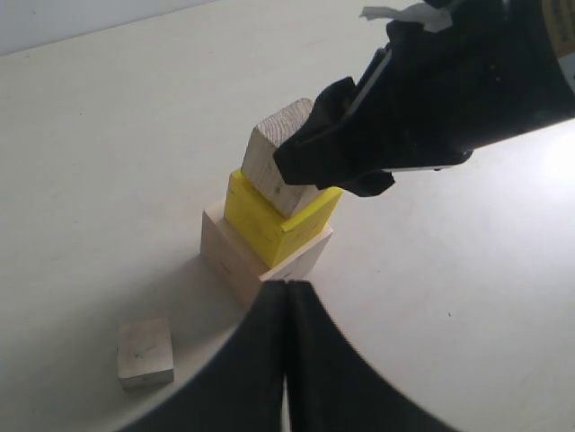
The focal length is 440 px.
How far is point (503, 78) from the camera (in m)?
0.161
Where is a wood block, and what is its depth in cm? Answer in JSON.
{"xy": [145, 341], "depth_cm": 33.8}
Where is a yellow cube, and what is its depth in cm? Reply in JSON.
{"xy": [274, 236], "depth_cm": 31.0}
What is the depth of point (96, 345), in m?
0.367
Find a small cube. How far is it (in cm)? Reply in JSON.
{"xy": [272, 132], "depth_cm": 27.3}
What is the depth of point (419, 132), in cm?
18.8
